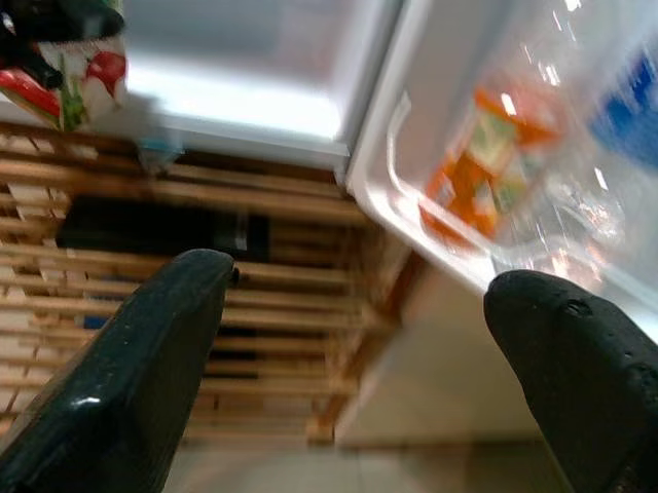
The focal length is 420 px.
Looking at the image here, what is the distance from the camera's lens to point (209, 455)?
2.709 ft

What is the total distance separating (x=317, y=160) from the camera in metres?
0.416

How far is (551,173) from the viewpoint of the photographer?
0.686ft

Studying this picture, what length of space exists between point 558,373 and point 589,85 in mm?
160

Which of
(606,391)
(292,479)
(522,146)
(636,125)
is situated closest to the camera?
(606,391)

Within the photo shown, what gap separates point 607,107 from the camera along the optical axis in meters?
0.172

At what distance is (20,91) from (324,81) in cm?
28.7

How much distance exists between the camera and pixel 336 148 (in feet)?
1.345

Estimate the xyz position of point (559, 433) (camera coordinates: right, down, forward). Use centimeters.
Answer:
(4.3, 3.6, 7.7)

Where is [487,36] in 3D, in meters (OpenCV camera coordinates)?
(0.084, -0.108, 0.219)

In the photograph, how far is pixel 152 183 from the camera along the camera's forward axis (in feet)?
1.239

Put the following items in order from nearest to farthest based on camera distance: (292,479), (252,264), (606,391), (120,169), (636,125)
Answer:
(606,391), (636,125), (120,169), (252,264), (292,479)

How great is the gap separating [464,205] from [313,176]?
215 millimetres

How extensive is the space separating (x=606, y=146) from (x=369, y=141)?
12.9 centimetres

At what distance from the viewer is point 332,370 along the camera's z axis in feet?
2.372

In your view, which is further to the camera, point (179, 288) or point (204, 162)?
point (204, 162)

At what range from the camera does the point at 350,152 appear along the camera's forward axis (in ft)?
1.354

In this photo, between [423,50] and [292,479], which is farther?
[292,479]

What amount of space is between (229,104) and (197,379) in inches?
15.05

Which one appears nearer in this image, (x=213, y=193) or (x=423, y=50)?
(x=423, y=50)

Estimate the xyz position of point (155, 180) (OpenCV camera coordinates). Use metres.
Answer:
(-0.157, -0.056, 0.380)

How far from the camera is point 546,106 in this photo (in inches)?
7.97

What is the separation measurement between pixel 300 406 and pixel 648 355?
2.797 feet
